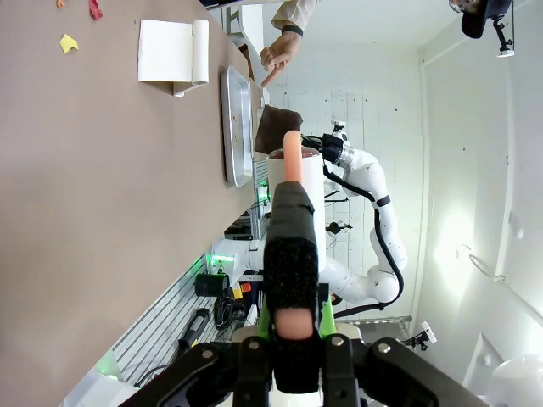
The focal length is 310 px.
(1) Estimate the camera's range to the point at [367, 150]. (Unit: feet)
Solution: 12.9
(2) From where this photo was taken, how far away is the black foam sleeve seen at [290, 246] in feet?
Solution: 0.3
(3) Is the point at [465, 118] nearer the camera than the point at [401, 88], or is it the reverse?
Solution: point at [465, 118]
